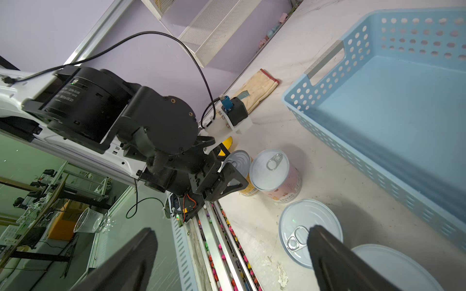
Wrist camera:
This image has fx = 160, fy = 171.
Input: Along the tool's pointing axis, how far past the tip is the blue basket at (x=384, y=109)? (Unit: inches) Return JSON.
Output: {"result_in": 8.1}
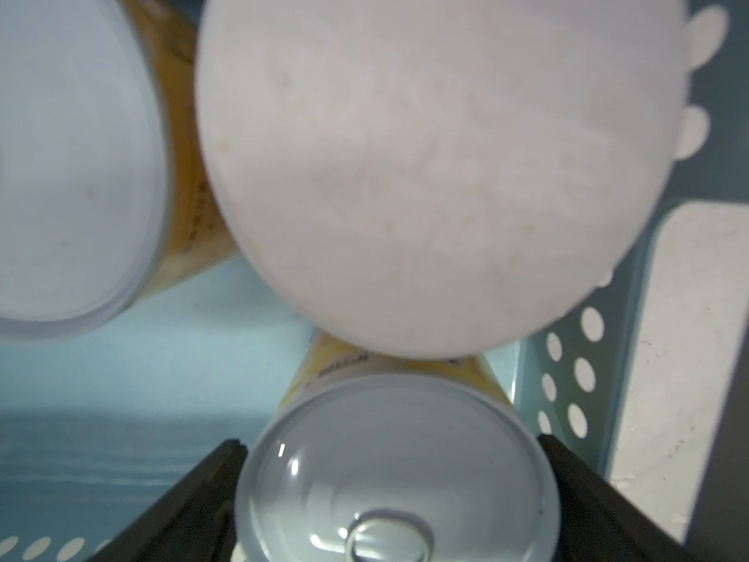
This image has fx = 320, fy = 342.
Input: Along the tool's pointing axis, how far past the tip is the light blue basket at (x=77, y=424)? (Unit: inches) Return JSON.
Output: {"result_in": 1.5}
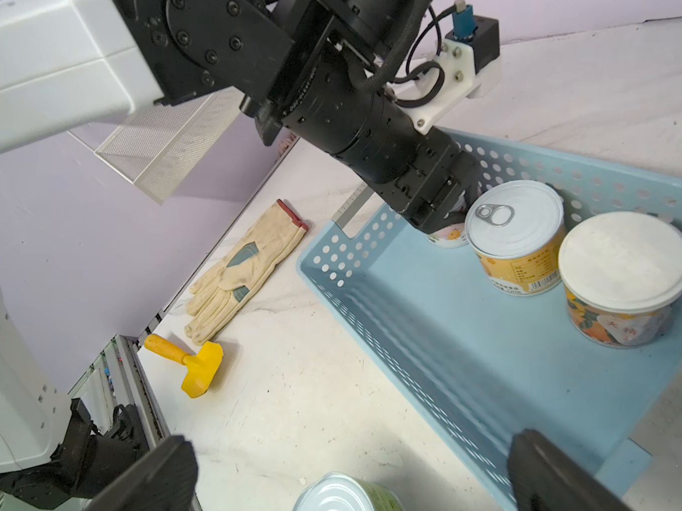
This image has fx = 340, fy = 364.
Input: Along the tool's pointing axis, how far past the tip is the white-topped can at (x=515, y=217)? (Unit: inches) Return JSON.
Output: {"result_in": 8.0}
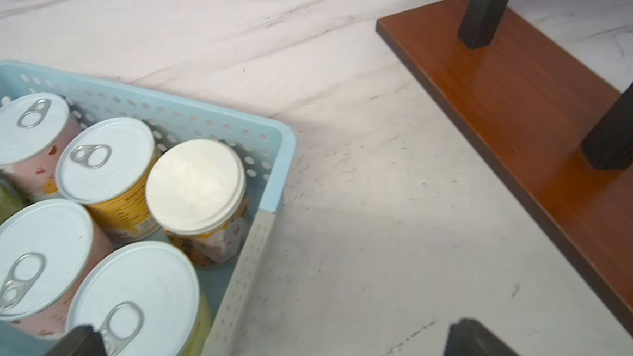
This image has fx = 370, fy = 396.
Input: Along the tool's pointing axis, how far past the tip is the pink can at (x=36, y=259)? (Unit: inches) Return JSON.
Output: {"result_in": 4.5}
